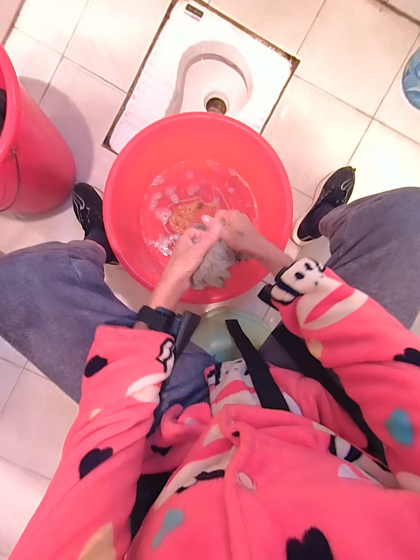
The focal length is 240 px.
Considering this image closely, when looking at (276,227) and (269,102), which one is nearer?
(276,227)

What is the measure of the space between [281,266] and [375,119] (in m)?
0.758

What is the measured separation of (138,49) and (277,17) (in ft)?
1.450

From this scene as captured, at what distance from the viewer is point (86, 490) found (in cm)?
21.4

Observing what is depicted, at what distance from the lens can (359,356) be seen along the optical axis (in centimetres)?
28.1

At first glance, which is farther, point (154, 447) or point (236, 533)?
point (154, 447)

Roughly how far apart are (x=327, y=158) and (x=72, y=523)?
0.953 meters

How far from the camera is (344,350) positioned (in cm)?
29.4

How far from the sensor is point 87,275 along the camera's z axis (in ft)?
1.160

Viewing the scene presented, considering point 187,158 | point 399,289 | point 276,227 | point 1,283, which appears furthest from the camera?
point 187,158

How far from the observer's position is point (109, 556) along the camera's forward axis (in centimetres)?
18.2

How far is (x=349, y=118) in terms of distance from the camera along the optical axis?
2.520 ft

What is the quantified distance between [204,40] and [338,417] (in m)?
1.028

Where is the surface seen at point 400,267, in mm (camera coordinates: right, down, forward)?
(241, -16, 300)

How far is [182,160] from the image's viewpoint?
71.7 cm

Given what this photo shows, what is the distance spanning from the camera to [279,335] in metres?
0.412

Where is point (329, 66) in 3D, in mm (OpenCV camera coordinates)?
(381, -680, 757)

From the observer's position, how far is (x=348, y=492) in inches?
6.65

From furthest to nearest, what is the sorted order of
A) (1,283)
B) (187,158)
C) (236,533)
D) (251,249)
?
(187,158)
(251,249)
(1,283)
(236,533)

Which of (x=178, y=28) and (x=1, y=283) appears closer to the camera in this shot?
(x=1, y=283)

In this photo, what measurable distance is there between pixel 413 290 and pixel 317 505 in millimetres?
274

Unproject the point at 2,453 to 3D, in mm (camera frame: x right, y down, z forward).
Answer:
(-711, 594, 813)

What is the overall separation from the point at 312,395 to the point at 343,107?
0.892 metres
